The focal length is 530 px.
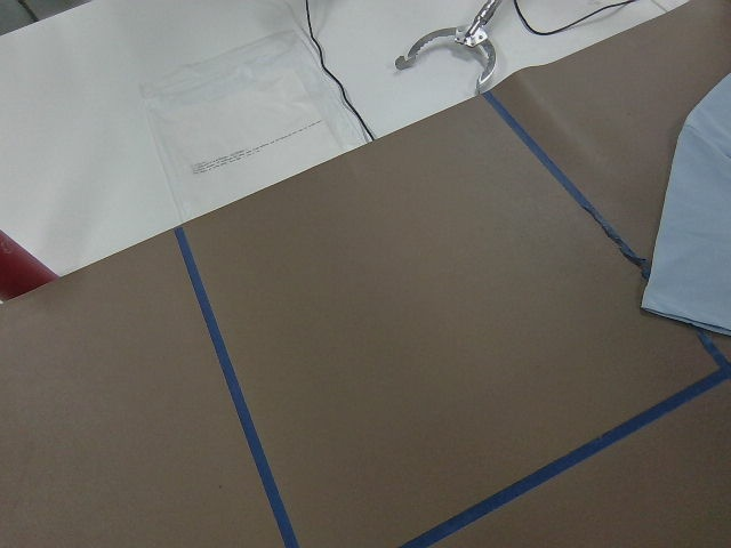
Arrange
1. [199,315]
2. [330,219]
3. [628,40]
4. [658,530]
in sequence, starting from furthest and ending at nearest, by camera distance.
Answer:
1. [628,40]
2. [330,219]
3. [199,315]
4. [658,530]

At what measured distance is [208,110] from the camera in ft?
2.751

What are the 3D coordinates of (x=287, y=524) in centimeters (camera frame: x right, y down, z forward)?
(-6.5, 20.6, 44.1)

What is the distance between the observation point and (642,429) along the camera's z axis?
1.470 feet

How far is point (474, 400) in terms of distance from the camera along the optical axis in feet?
1.558

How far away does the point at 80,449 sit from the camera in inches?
19.30

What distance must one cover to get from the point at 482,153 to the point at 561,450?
0.331m

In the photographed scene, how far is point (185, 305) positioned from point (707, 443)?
496 millimetres

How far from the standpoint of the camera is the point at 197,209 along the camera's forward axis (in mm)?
747

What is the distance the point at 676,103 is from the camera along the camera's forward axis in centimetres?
61.4

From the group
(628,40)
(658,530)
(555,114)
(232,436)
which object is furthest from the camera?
(628,40)

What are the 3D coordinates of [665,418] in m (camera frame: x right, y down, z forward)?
(0.254, 0.120, 0.450)

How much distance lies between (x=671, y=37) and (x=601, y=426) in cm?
51.4

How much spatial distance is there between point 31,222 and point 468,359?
0.661 m

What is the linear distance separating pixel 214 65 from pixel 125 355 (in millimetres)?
560

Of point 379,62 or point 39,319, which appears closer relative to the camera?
point 39,319

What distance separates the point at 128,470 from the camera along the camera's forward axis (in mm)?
476

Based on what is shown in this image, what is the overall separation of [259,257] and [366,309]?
0.133 m

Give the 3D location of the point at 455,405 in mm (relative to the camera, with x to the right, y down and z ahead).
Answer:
(79, 115, 474)

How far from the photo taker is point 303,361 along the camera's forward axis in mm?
509

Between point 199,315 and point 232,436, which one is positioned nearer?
point 232,436

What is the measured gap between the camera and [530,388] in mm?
474
